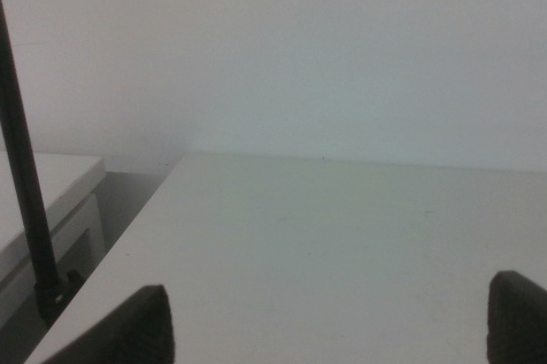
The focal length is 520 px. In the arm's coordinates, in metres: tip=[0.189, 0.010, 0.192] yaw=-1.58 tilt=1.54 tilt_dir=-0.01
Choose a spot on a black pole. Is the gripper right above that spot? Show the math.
Black pole: pixel (14, 147)
Going straight down, the gripper lands: below the image
Offset right in the image ≈ -0.253 m
Offset up in the image ≈ 0.316 m
Image right, in the arm's axes = (cos(yaw), sin(yaw)) = (cos(-1.58), sin(-1.58)) = (-0.009, -1.000)
Image up, in the arm's axes = (-sin(yaw), cos(yaw)) = (1.000, -0.009)
Move = offset right * image right + offset up * image up = -0.253 * (-0.009, -1.000) + 0.316 * (1.000, -0.009) = (0.318, 0.250) m
New position = tip + move = (0.189, 0.010) + (0.318, 0.250) = (0.507, 0.260) m
Length of the move = sqrt(0.318^2 + 0.250^2) = 0.405 m
Lined up (within 0.02 m)? 0.405 >= 0.02, so no
